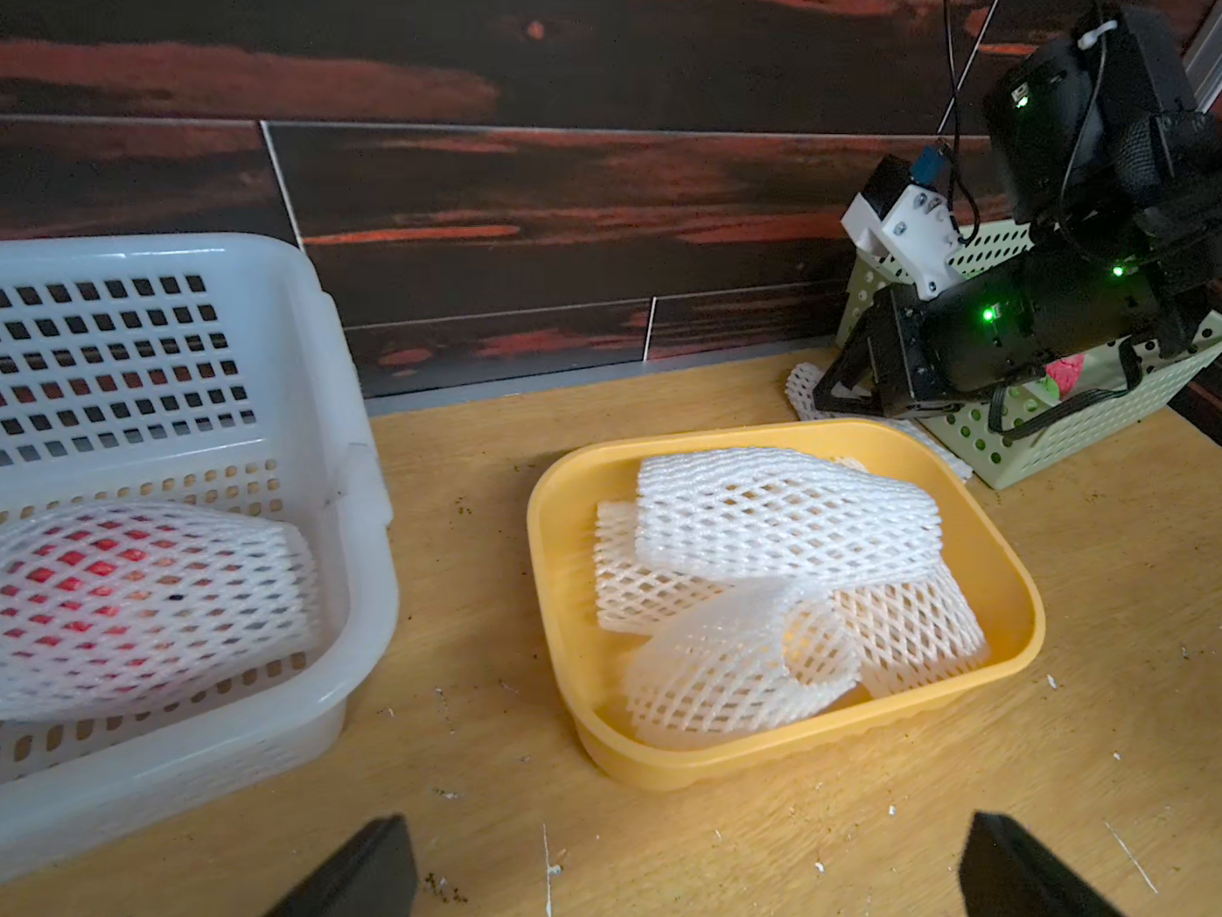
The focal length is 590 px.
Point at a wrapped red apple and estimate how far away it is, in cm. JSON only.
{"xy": [79, 602], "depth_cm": 20.4}
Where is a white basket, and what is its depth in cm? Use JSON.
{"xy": [360, 529], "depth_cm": 20.5}
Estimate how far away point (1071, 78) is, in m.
0.245
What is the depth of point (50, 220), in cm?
26.5
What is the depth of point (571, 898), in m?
0.238
